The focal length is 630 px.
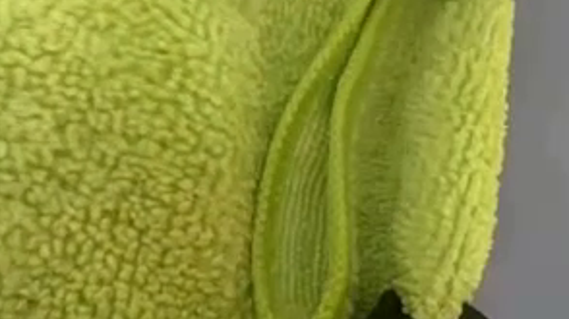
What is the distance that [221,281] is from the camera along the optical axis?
99 mm

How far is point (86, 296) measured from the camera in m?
0.086

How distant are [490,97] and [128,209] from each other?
2.40 inches

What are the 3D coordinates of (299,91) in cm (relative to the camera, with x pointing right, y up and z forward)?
(0.3, 1.1, 10.4)

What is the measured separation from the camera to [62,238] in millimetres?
85

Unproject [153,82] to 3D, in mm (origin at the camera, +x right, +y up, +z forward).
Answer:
(-18, 11, 93)

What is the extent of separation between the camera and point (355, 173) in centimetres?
10.6

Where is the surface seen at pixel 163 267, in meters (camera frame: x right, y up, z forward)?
(-0.017, -0.016, 0.093)

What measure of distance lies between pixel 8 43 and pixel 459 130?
66 millimetres

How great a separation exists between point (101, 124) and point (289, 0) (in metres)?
0.038

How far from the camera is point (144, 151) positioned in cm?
9.2

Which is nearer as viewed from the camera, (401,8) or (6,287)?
(6,287)

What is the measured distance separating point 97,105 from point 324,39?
0.039 meters

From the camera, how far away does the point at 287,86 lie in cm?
10.6

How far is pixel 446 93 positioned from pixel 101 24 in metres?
0.054

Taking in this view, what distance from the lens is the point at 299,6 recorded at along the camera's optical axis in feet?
0.349

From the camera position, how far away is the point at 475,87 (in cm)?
10.5

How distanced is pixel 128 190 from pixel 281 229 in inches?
1.01

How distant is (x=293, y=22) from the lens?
10.6cm
